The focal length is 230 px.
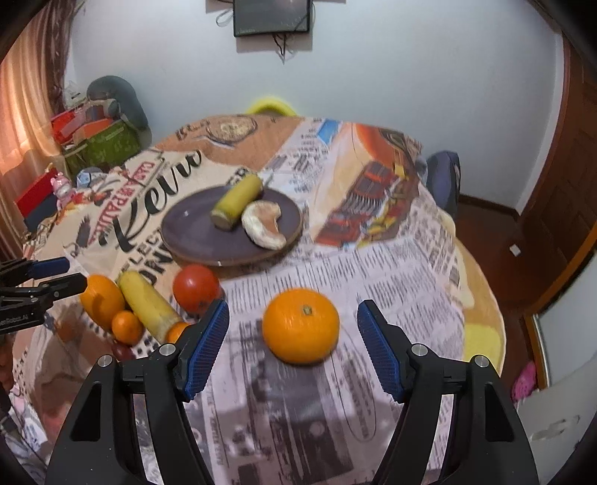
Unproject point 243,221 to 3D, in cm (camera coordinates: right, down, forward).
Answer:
(-6.0, -3.2, 28.3)

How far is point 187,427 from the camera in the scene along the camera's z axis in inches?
1.62

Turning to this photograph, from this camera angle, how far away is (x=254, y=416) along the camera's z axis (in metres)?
0.151

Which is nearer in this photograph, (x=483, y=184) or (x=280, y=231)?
(x=280, y=231)

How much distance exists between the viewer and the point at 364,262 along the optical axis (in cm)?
26.4

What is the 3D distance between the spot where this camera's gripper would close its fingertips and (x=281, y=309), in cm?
5.5

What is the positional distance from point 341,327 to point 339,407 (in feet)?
0.262

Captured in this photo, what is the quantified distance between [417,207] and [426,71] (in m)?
1.143

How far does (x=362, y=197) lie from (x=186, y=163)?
0.341 meters

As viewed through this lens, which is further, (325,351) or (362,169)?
(362,169)

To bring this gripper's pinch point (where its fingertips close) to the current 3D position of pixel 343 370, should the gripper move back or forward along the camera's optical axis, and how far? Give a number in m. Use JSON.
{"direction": "forward", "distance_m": 0.053}

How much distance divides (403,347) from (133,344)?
9.44 inches

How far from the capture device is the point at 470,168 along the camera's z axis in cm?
118.1

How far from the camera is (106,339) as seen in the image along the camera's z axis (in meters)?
0.179

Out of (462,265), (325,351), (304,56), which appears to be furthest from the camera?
(304,56)

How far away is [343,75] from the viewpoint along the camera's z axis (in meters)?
0.964

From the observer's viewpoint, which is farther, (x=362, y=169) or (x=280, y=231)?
(x=362, y=169)

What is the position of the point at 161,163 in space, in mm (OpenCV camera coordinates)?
(-293, -187, 437)

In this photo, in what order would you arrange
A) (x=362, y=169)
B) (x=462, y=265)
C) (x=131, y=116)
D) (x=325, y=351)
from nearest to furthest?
(x=325, y=351), (x=462, y=265), (x=362, y=169), (x=131, y=116)

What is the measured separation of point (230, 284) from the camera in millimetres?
245

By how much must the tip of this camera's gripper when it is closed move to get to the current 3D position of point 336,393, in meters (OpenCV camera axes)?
(0.037, 0.088, 0.037)

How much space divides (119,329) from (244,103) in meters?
1.340

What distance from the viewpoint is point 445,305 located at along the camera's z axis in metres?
0.220

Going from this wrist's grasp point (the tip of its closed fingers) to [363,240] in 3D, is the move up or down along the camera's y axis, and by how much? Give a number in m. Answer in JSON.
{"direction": "up", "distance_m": 0.045}

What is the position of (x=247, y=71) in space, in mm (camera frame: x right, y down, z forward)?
(-243, -975, 995)

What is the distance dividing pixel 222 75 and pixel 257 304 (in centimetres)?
135.1

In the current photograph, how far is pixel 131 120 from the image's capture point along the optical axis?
108.3cm
